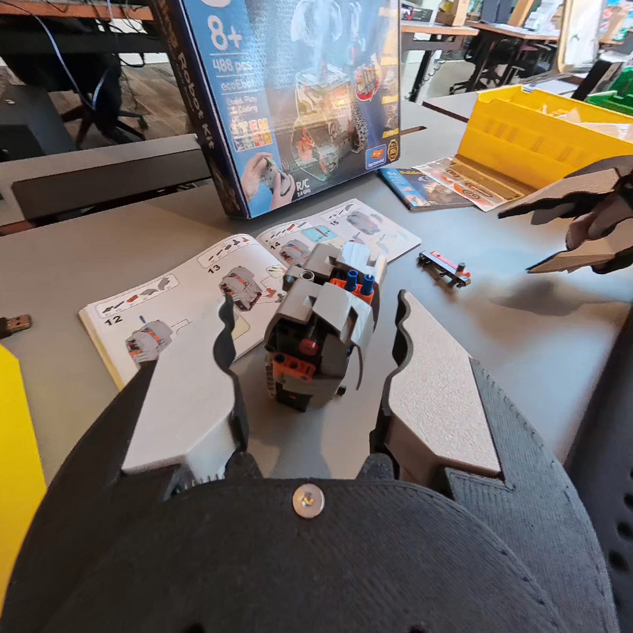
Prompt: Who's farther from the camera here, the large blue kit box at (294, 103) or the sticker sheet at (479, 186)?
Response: The sticker sheet

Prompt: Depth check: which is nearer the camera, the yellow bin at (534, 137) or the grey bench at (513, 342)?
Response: The grey bench

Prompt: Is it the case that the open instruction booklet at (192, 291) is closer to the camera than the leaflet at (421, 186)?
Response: Yes

